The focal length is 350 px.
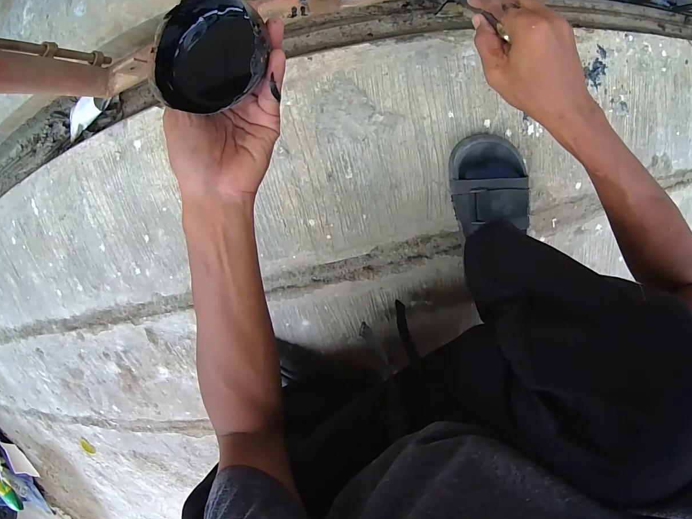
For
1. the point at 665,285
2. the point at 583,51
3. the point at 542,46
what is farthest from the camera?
the point at 583,51

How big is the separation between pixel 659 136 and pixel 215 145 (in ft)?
2.302

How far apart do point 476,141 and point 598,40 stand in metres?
0.282

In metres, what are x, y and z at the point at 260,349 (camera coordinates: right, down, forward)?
(-0.074, 0.076, 0.287)

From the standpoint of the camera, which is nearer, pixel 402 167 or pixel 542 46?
pixel 542 46

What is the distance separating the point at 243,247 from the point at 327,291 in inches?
11.60

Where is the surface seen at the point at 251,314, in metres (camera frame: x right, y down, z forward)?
(-0.078, 0.045, 0.278)

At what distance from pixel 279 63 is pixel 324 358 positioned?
1.596ft

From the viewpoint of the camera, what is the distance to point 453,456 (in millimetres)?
237

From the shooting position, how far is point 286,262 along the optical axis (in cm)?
52.2

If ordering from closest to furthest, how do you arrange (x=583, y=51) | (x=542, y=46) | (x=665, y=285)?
(x=542, y=46), (x=665, y=285), (x=583, y=51)

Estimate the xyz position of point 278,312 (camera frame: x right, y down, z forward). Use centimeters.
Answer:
(-11.0, 8.5, 56.2)

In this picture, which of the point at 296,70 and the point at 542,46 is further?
the point at 296,70

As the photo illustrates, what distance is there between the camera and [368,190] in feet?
1.548

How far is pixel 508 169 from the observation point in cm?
42.3

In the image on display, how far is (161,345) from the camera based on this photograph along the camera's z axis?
0.603m

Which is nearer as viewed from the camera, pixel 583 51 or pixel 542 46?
pixel 542 46

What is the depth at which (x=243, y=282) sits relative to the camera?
26.7 cm

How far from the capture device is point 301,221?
0.491 metres

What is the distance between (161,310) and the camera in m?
0.565

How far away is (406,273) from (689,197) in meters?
0.662

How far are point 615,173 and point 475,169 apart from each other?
0.224 m

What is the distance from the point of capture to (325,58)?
38.7 centimetres
